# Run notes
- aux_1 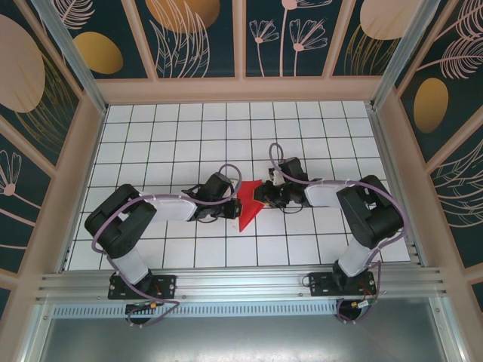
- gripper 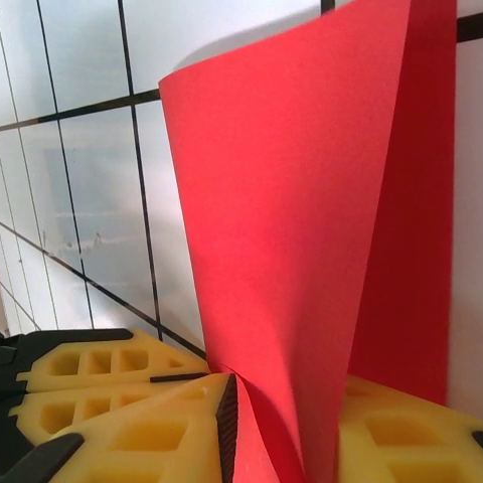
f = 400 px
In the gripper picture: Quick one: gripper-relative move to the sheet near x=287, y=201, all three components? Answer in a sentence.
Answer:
The sheet near x=287, y=201 is 0.2 centimeters to the right, 4.2 centimeters up and 1.4 centimeters forward.
